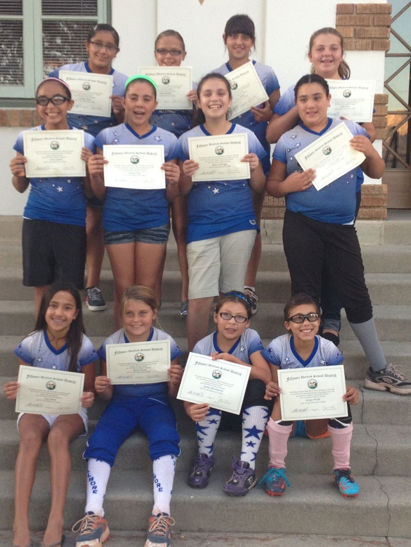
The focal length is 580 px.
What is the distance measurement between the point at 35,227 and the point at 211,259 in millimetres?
1041

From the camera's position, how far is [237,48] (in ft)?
12.0

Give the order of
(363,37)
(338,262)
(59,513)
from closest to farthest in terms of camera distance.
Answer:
(59,513) → (338,262) → (363,37)

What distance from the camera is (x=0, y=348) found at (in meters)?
3.65

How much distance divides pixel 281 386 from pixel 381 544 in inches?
34.2

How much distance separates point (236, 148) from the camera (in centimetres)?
326

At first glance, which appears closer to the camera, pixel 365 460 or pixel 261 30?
pixel 365 460

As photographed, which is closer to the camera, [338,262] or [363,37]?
[338,262]

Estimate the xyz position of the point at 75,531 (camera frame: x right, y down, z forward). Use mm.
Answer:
(-615, 1224, 2725)

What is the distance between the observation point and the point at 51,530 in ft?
8.43

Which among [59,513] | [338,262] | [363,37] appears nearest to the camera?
[59,513]

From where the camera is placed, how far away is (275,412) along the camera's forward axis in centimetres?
290

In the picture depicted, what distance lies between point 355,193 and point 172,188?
3.48ft

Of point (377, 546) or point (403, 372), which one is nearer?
point (377, 546)

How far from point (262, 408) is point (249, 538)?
61 centimetres

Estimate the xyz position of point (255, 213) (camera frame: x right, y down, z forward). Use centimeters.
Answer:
(33, -40, 380)

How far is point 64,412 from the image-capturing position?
2.88 meters

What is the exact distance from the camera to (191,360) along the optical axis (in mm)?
2908

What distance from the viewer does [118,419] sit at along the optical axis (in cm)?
298

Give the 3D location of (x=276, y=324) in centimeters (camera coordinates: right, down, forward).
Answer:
(48, 34, 386)

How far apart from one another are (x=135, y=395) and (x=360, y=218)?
9.21 feet

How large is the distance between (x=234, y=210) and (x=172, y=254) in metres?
1.32

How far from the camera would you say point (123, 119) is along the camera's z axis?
3826 millimetres
